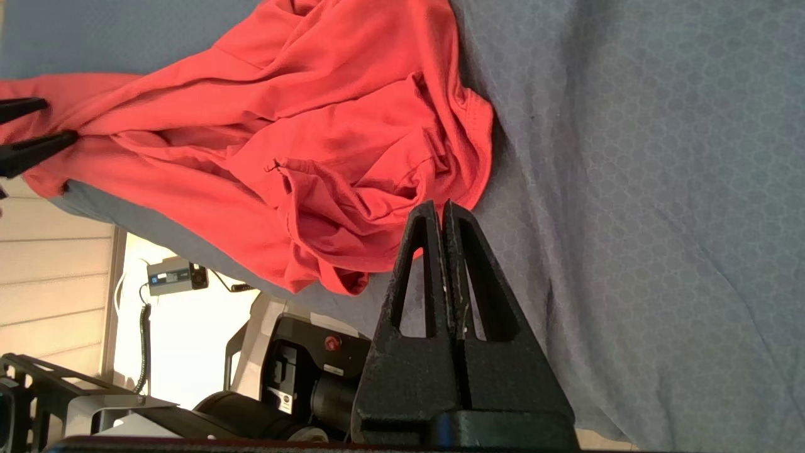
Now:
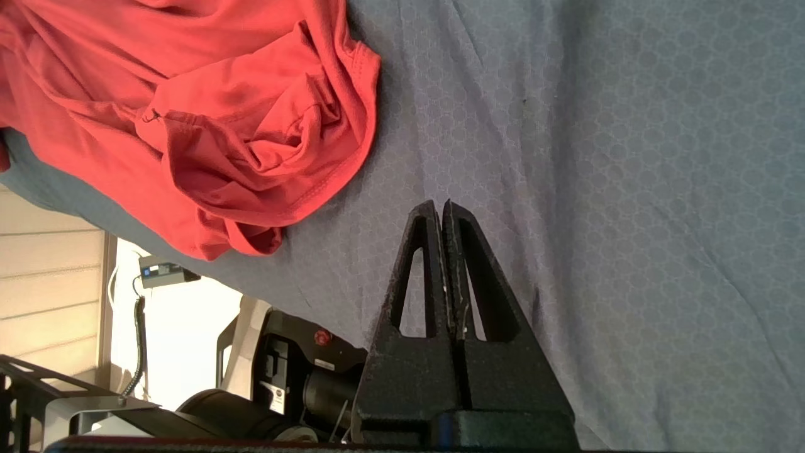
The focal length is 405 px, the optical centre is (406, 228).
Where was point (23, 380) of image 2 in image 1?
[45, 378]
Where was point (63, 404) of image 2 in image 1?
[85, 401]
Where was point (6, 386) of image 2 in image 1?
[27, 385]
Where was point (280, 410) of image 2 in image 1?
[288, 414]
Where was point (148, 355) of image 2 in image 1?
[152, 363]
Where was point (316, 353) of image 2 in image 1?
[325, 359]
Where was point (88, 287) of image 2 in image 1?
[95, 294]
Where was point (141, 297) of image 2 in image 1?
[147, 304]
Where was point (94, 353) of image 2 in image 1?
[97, 360]
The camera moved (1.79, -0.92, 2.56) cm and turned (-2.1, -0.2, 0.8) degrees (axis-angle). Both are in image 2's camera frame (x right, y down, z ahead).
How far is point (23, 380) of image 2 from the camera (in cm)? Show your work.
Match in image 1: (45, 378)
Lens distortion: small
Without the rotation = (45, 378) rotated by (2.1, 0.2, -0.8) degrees = (54, 366)
Shift in x = 54 − 23 = 31 px
Pixels from centre = 54 − 406 = -352 px
Depth = (focal length × move right − pixels from centre × move ahead) ÷ shift = (405 × 1.79 − (-352) × 2.56) ÷ 31 = (724.95 − (-901.12)) ÷ 31 = 1626.07 ÷ 31 = 52.5 cm
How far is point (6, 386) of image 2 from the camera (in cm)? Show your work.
Match in image 1: (27, 385)
Lens distortion: small
Without the rotation = (27, 385) rotated by (2.1, 0.2, -0.8) degrees = (37, 373)
Shift in x = 37 − 6 = 31 px
Pixels from centre = 37 − 406 = -369 px
Depth = (focal length × move right − pixels from centre × move ahead) ÷ shift = (405 × 1.79 − (-369) × 2.56) ÷ 31 = (724.95 − (-944.64)) ÷ 31 = 1669.59 ÷ 31 = 53.9 cm
